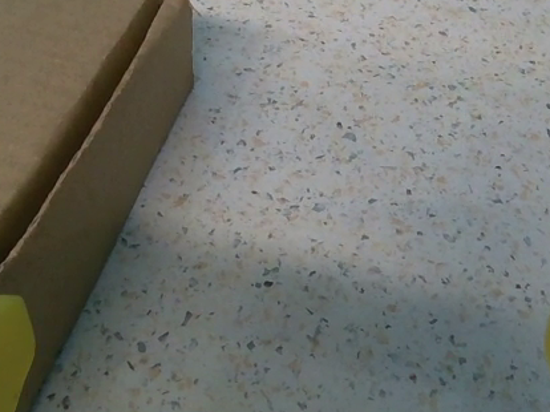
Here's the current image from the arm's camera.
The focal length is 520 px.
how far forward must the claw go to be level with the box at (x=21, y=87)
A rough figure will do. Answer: about 0.07 meters
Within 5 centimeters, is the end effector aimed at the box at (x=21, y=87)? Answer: no
